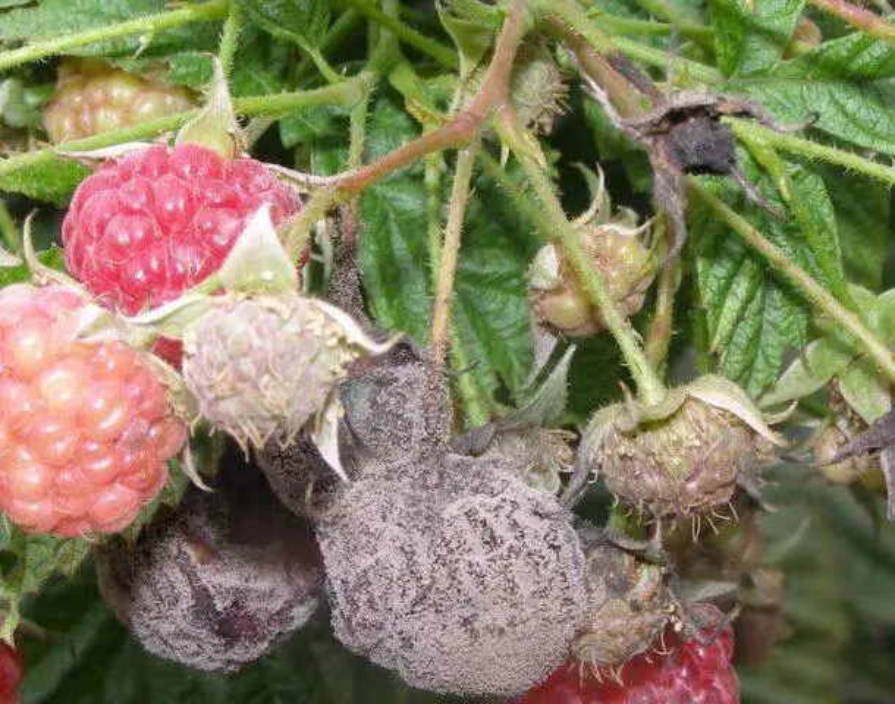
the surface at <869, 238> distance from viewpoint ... 0.231 m
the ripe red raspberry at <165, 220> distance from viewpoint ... 0.176 m
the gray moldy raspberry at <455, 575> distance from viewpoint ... 0.168 m
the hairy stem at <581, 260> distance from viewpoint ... 0.180 m
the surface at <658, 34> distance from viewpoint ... 0.215 m
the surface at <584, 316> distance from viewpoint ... 0.194 m
